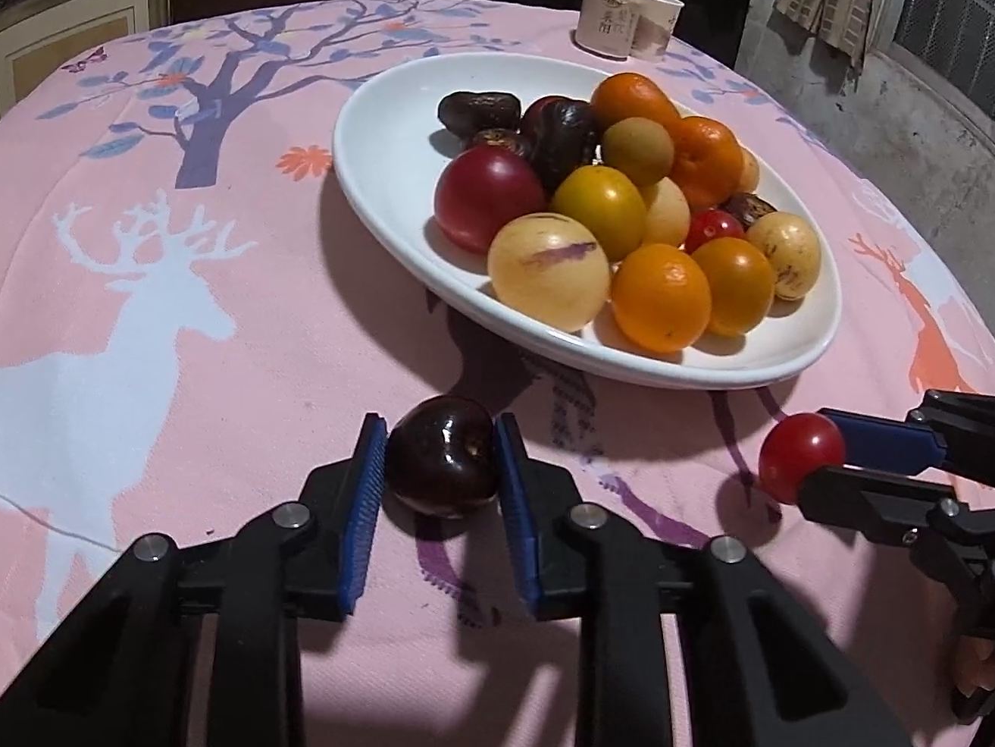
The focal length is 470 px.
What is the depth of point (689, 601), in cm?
6.3
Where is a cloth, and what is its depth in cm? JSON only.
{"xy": [104, 308], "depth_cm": 14.7}
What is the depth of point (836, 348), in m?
0.179
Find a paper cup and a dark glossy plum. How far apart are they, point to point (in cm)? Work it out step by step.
Paper cup: at (655, 23), depth ≈ 41.7 cm
Dark glossy plum: at (442, 467), depth ≈ 10.9 cm
Offset across the image ≈ 44.5 cm
Depth offset = 41.7 - 10.9 = 30.8 cm
Straight-line distance = sqrt(offset across the image^2 + depth offset^2) = sqrt(44.5^2 + 30.8^2) = 54.1 cm
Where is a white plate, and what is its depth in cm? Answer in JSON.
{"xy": [385, 171], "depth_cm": 19.7}
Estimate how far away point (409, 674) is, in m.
0.091
